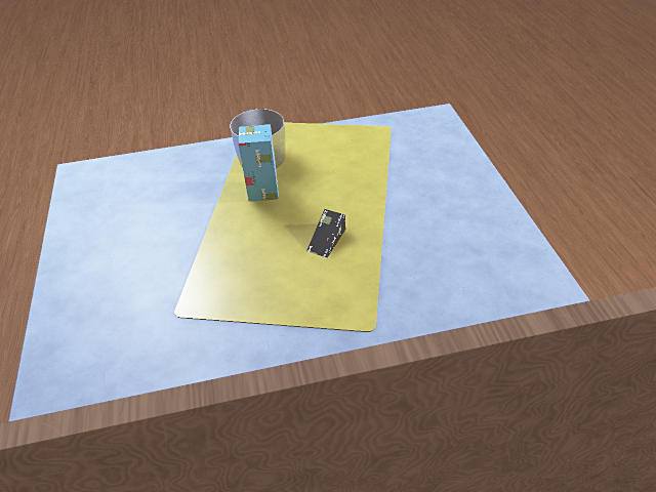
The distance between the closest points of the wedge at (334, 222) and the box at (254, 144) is 13.0 centimeters.
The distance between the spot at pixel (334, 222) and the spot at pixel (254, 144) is 22.3 centimeters.
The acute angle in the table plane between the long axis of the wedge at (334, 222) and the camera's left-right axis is 65 degrees.
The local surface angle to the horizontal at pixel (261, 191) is 90 degrees.
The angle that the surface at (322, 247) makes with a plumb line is 65 degrees.
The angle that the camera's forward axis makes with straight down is 45 degrees.
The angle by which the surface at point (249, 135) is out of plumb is 90 degrees.
